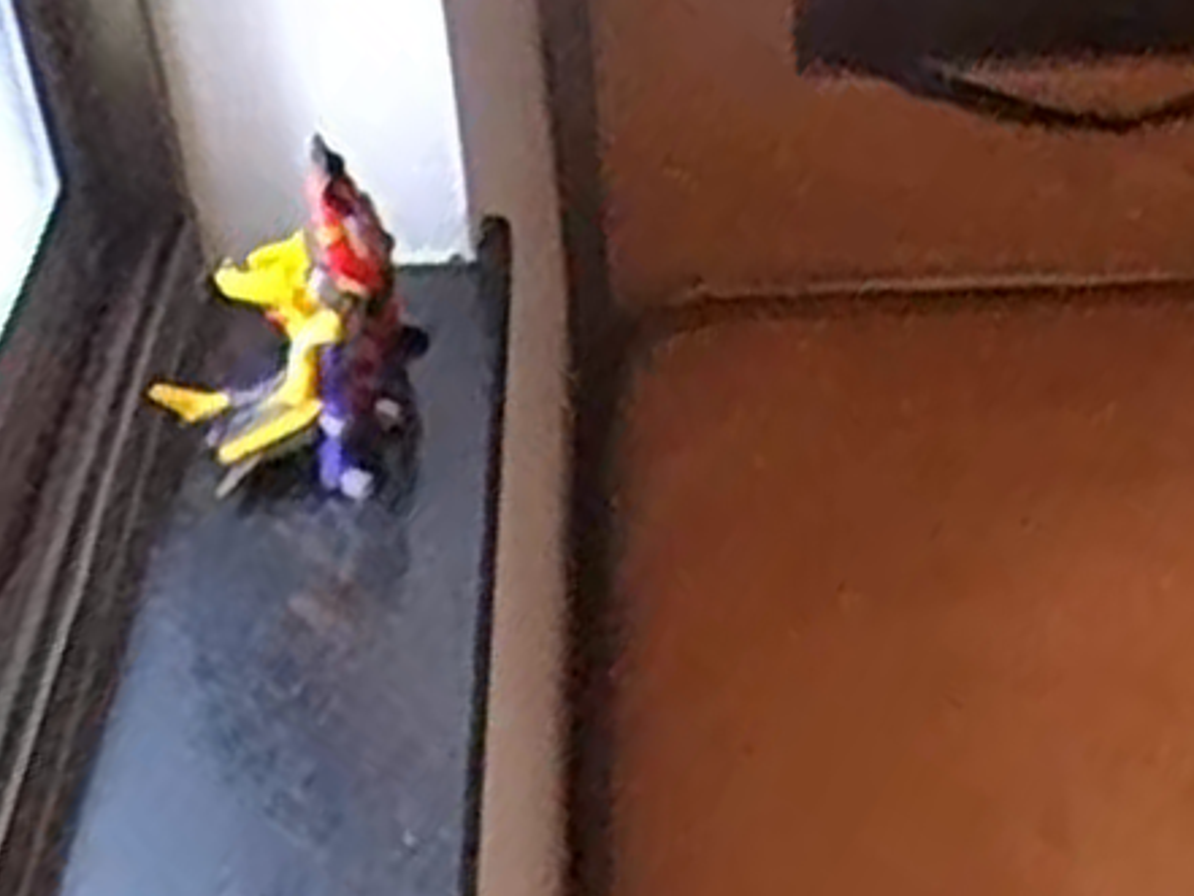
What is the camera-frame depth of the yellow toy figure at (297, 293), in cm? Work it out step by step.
Opposite edges: (376, 206), (219, 488)
Physical span parallel to the image plane ~ 15.6 cm
Span in the image = sqrt((376 - 219)**2 + (488 - 206)**2) = 323 px
Focal length ~ 1980 px
Distance from the camera = focal length * physical span / span in the image = 1980 * 15.6 / 323 = 95.6 cm
